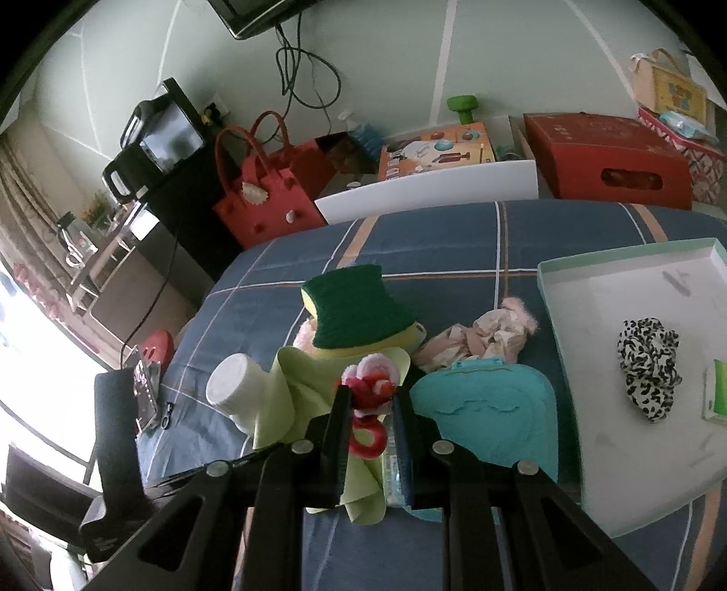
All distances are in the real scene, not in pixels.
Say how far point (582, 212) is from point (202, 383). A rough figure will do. Roughly 59 centimetres
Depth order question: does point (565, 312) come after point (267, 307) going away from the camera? No
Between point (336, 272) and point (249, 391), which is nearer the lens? Point (249, 391)
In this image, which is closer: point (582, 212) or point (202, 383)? Point (582, 212)
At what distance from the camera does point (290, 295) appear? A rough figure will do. Roughly 39 centimetres
